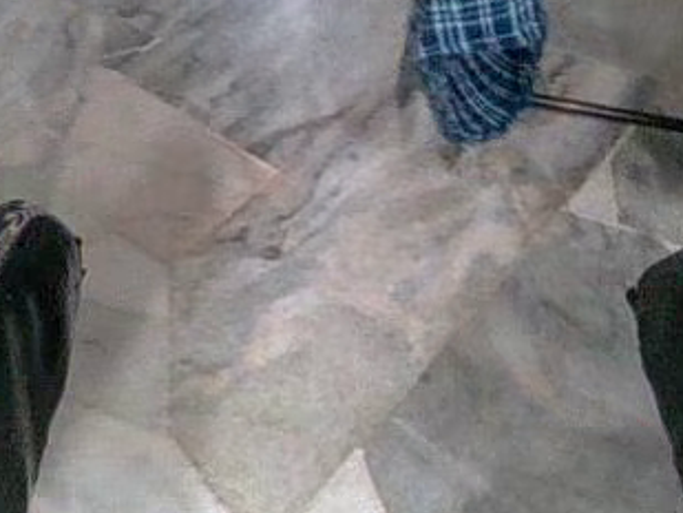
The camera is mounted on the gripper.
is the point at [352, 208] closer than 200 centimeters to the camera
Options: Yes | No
Yes

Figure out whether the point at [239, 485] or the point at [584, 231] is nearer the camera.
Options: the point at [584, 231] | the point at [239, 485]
the point at [239, 485]

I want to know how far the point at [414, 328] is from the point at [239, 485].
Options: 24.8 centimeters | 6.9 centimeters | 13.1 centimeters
24.8 centimeters

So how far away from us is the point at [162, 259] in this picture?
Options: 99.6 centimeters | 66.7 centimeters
99.6 centimeters

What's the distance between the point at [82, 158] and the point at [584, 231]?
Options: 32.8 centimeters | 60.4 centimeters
60.4 centimeters

